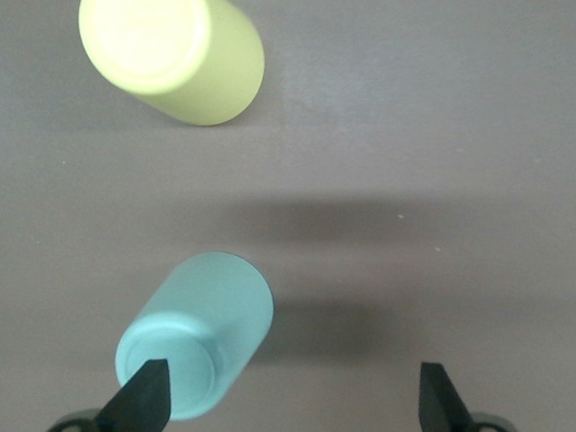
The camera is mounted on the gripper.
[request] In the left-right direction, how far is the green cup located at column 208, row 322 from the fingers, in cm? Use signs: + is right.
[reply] -4.5
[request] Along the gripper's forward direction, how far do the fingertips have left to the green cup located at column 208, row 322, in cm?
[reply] 4.0
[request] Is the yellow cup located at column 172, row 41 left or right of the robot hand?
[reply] left
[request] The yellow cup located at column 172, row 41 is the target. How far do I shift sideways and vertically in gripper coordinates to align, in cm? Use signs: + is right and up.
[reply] (-5.3, 13.1)
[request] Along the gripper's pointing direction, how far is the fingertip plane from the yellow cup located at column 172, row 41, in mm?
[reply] 27
